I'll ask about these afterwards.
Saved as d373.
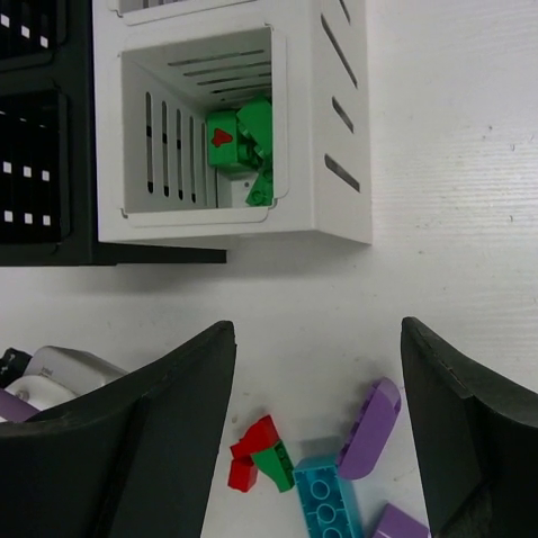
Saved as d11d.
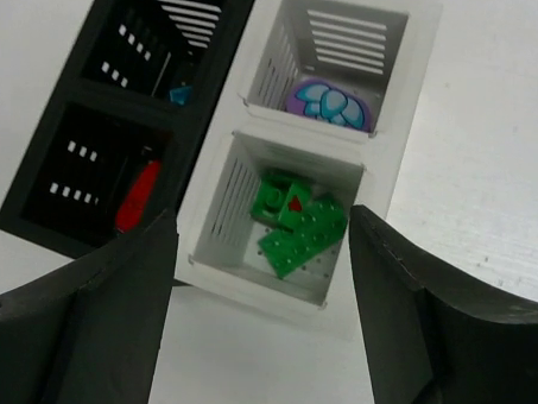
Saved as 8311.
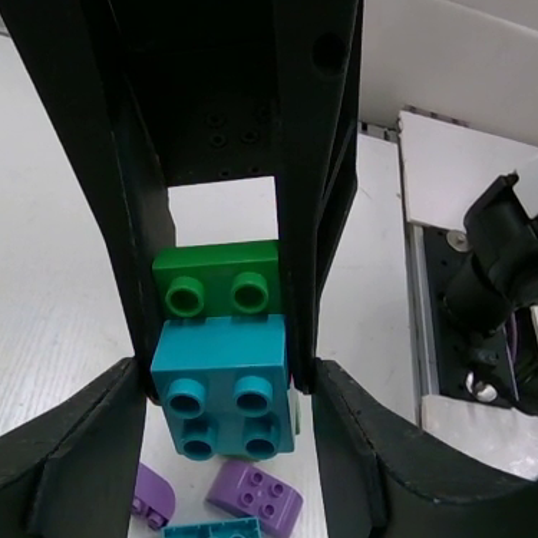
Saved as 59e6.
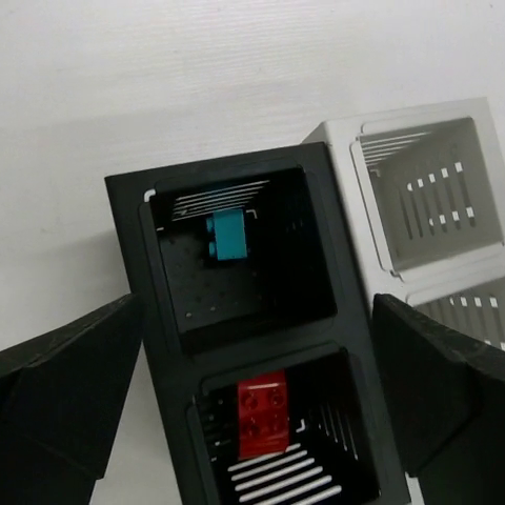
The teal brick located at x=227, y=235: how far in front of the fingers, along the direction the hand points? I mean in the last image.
9.6 cm
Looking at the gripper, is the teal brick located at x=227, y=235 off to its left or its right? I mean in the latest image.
left
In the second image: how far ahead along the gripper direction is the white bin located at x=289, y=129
9.6 cm
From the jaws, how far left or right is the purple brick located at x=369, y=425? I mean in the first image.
2.8 cm right
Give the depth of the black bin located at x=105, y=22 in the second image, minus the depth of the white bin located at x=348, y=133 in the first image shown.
6.4 cm
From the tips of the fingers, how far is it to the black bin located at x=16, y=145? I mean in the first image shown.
24.4 cm
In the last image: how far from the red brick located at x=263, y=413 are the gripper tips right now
13.2 cm
